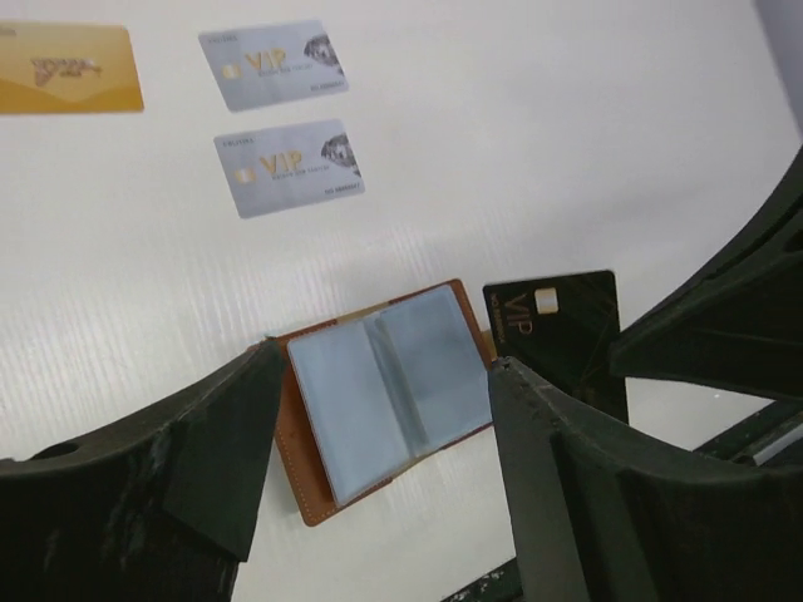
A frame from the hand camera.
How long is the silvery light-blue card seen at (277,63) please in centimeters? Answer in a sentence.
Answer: In real life, the silvery light-blue card seen at (277,63) is about 8.5 cm long.
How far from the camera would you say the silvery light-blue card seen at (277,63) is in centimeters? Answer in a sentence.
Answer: Relative to the camera, the silvery light-blue card seen at (277,63) sits at a depth of 32.3 cm.
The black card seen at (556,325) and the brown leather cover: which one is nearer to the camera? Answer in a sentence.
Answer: For the black card seen at (556,325) versus the brown leather cover, closer to the camera is the black card.
